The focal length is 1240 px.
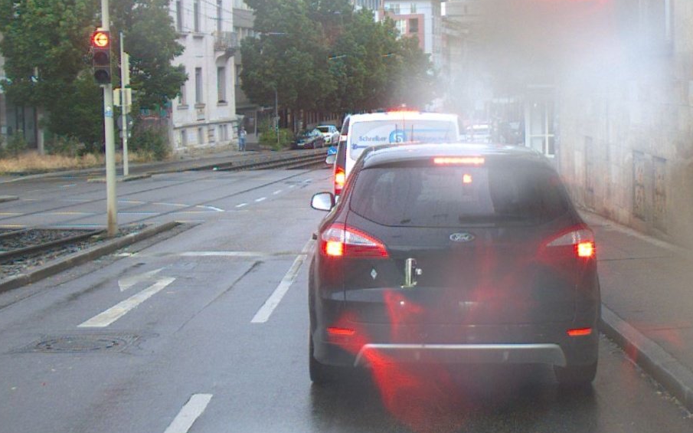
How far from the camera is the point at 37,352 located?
9.15 metres

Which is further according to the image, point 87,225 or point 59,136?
point 59,136

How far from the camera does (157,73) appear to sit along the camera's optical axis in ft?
220

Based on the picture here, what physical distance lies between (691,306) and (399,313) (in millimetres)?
4106

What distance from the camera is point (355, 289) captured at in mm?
7092

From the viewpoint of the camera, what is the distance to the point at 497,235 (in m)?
6.95

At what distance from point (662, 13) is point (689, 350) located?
9.41m

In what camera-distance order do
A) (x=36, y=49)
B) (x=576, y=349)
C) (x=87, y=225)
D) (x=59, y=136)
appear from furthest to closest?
(x=59, y=136) > (x=36, y=49) > (x=87, y=225) > (x=576, y=349)

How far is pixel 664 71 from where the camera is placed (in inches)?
637

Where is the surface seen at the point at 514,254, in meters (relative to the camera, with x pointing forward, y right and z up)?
(6.95, 0.95, -0.21)

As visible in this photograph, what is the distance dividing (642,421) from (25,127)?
60.7 metres

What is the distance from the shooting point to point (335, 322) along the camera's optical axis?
7114 mm

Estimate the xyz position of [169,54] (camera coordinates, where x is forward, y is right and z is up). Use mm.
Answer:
(66062, -9380, 8226)

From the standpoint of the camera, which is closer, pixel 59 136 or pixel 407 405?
pixel 407 405

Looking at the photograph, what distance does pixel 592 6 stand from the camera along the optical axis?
71.5ft

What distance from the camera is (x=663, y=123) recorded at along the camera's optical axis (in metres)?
16.4

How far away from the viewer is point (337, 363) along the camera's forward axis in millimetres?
7106

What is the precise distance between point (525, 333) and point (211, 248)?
11140 mm

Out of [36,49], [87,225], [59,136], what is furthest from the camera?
[59,136]

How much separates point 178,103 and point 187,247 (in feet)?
190

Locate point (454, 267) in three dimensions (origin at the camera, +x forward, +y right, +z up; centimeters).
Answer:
(698, 61, -27)

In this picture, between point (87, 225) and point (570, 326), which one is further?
point (87, 225)

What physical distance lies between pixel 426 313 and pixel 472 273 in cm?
33
